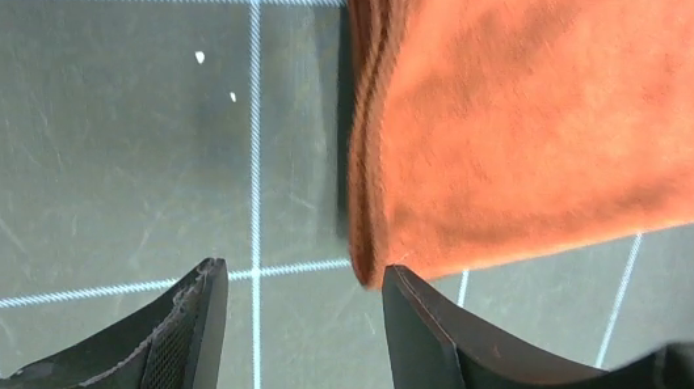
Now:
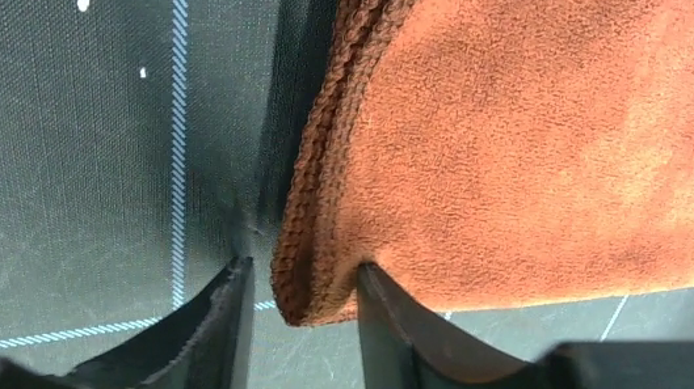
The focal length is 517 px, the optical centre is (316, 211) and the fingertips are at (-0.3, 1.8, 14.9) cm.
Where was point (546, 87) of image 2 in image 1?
[509, 92]
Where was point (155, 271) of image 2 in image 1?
[242, 235]
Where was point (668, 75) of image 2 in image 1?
[608, 59]
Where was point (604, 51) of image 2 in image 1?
[545, 58]
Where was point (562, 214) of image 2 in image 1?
[559, 176]
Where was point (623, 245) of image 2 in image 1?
[625, 191]
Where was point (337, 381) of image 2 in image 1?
[378, 338]
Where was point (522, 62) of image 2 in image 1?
[485, 81]
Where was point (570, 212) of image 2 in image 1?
[565, 174]
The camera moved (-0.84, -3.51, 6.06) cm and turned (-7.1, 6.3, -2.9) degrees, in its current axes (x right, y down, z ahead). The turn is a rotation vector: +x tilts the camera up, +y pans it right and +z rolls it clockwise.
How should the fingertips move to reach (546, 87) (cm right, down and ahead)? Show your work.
Match in image 1: (509, 92)
Lens distortion: small
Corrected for the turn = (509, 92) rotated by (7.1, -6.3, 2.9) degrees = (459, 36)
Parallax in x = 459 − 546 = -87 px
Pixels from centre = 459 − 316 = 143 px
Depth = (focal length × move right − pixels from centre × move ahead) ÷ parallax = (517 × (-0.84) − 143 × 6.06) ÷ (-87) = (-434.28 − 866.58) ÷ (-87) = -1300.86 ÷ (-87) = 15.0 cm
Right of the camera = (x − centre x) × depth ÷ focal length = (546 − 316) × 15.0 ÷ 517 = 6.7 cm
Down from the camera = (y − centre y) × depth ÷ focal length = (87 − 211) × 15.0 ÷ 517 = -3.6 cm
From the fingertips = (right, down, depth) − fingertips = (6.7, -3.6, 15.0) − (-0.3, 1.8, 14.9) = (7.0, -5.4, 0.1) cm
Between the fingers? no
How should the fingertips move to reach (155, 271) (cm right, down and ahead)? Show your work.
Match in image 1: (242, 235)
Lens distortion: small
Corrected for the turn = (242, 235) rotated by (7.1, -6.3, 2.9) degrees = (183, 165)
Parallax in y = 165 − 271 = -106 px
Pixels from centre = 165 − 211 = -46 px
Depth = (focal length × move down − pixels from centre × move ahead) ÷ parallax = (517 × (-3.51) − (-46) × 6.06) ÷ (-106) = (-1814.67 − (-278.76)) ÷ (-106) = -1535.91 ÷ (-106) = 14.5 cm
Right of the camera = (x − centre x) × depth ÷ focal length = (155 − 316) × 14.5 ÷ 517 = -4.5 cm
Down from the camera = (y − centre y) × depth ÷ focal length = (271 − 211) × 14.5 ÷ 517 = 1.7 cm
From the fingertips = (right, down, depth) − fingertips = (-4.5, 1.7, 14.5) − (-0.3, 1.8, 14.9) = (-4.2, -0.1, -0.4) cm
Between the fingers? maybe
